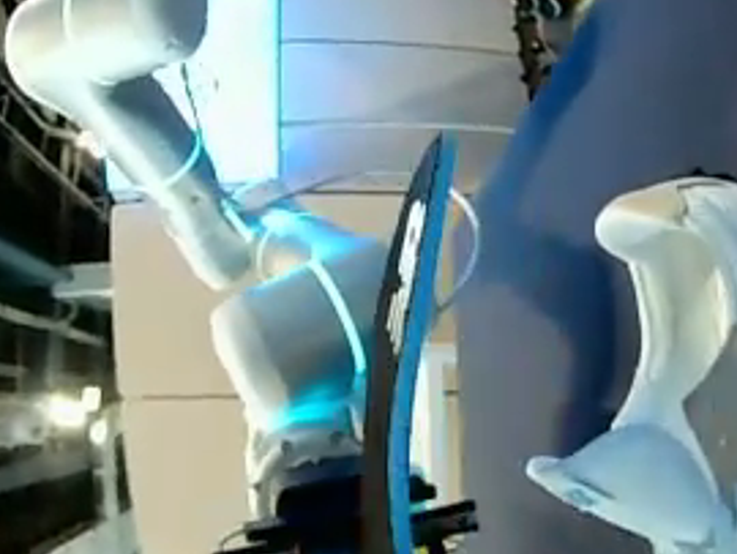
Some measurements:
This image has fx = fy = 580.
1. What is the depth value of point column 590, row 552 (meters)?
0.479 m
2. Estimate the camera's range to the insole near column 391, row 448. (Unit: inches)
5.8 in
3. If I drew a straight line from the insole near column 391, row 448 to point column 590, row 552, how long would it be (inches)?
17.6 in
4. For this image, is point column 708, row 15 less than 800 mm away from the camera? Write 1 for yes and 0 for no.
1
